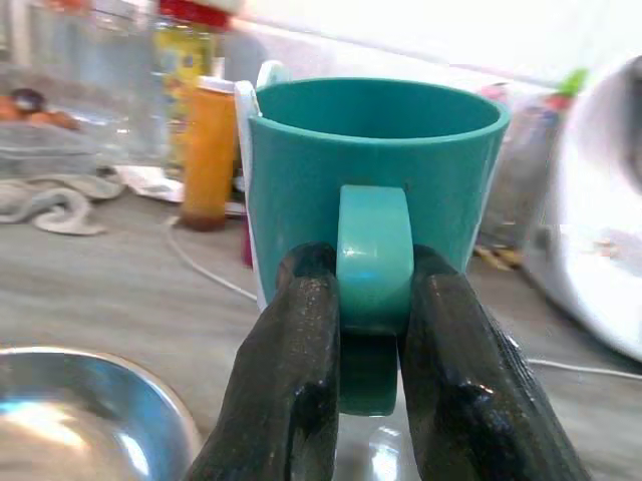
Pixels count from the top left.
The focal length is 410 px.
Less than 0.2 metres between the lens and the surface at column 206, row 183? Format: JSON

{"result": false}

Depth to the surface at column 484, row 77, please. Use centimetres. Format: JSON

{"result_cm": 60.9}

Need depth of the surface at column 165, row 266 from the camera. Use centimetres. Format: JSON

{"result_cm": 37.6}

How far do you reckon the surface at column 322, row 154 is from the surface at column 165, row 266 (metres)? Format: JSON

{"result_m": 0.318}

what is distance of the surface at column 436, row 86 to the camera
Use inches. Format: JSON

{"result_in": 6.3}

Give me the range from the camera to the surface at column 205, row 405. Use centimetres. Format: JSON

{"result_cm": 23.1}

